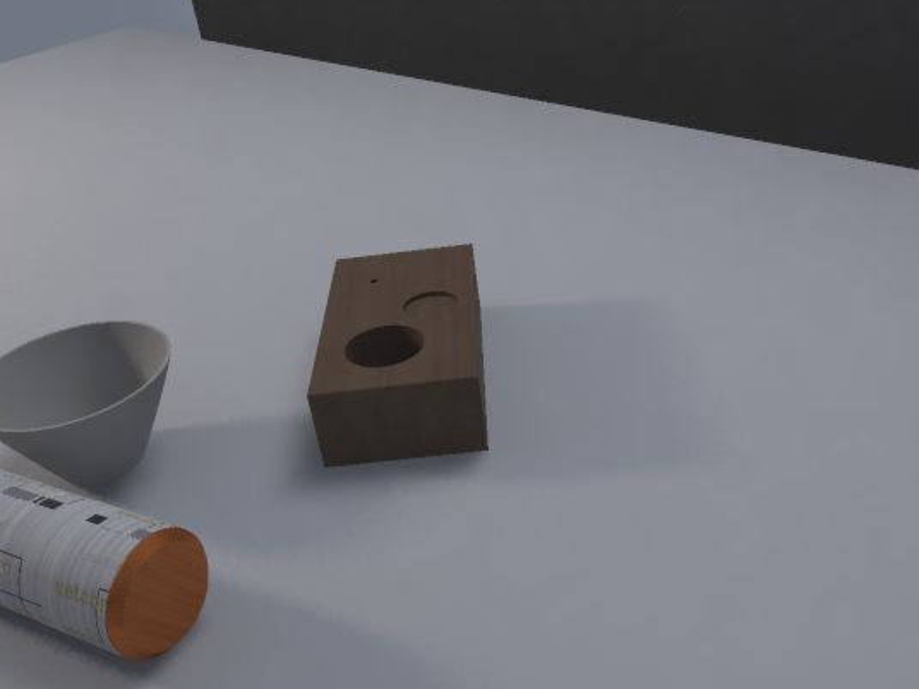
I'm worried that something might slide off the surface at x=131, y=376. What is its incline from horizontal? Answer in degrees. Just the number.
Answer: 62
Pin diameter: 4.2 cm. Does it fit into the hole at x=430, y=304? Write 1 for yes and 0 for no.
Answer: 0
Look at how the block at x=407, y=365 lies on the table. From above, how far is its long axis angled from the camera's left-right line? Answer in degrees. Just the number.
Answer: 89
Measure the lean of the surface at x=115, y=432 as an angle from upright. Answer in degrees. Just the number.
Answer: 27
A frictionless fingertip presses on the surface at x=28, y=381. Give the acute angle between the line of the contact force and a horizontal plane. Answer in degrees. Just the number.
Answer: 27
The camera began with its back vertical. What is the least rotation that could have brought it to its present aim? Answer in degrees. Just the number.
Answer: 31
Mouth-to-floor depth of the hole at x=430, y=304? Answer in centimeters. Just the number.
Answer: 0.3
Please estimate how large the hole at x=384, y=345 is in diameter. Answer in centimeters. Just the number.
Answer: 4.1
